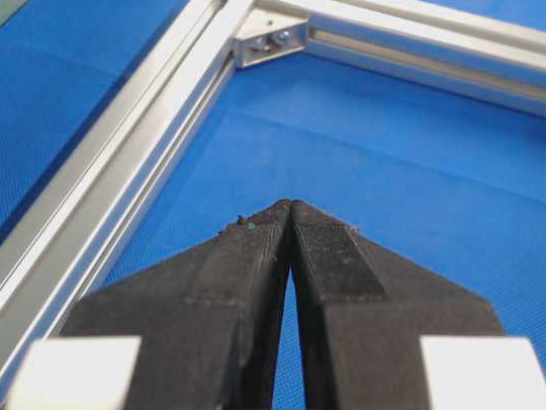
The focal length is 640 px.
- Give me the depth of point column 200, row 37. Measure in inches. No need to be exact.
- about 13 in
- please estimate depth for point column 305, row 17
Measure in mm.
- about 332 mm
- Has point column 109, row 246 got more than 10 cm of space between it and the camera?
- yes
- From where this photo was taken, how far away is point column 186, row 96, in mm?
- about 293 mm
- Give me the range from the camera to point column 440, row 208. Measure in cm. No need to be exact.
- about 29 cm
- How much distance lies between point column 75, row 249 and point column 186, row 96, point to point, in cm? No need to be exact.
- about 9 cm
